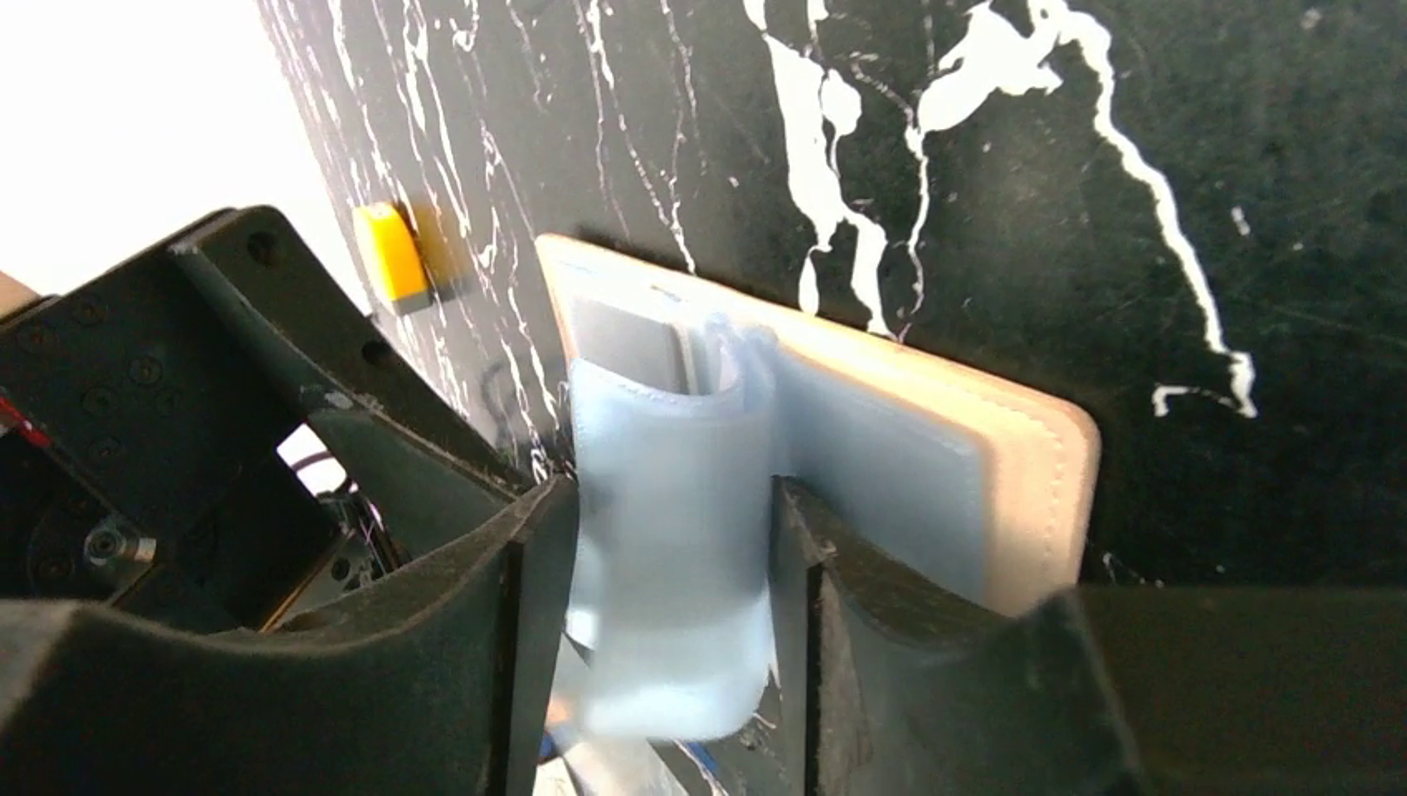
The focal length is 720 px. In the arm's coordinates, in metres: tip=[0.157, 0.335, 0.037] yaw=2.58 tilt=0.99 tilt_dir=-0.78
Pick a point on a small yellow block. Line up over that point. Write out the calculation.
Small yellow block: pixel (384, 232)
Where the gripper would land: (666, 490)
Gap right in the image ~ -0.276 m
Gap up in the image ~ -0.055 m, after correcting for the viewing angle (in raw pixels, the point is above the landing spot)
Image right, in the arm's axes = (cos(yaw), sin(yaw)) = (cos(2.58), sin(2.58)) = (-0.846, 0.533)
Image up, in the arm's axes = (-sin(yaw), cos(yaw)) = (-0.533, -0.846)
Move = gap right * image right + gap up * image up = -0.276 * (-0.846, 0.533) + (-0.055) * (-0.533, -0.846) = (0.263, -0.101) m
Target = tip + move = (0.157, 0.335) + (0.263, -0.101) = (0.420, 0.234) m
Distance to move = sqrt(0.263**2 + (-0.101)**2) = 0.282 m
Lined up already (within 0.02 m)? 0.282 >= 0.02, so no
